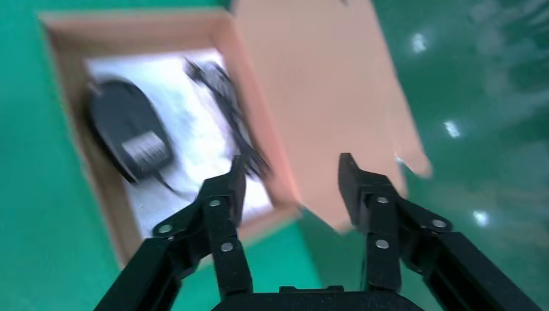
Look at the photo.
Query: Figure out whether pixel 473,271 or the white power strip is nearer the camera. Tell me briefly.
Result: I can't find the white power strip in this picture.
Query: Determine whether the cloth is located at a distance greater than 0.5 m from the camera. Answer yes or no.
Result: I don't see any cloth in this image.
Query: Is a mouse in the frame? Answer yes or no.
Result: yes
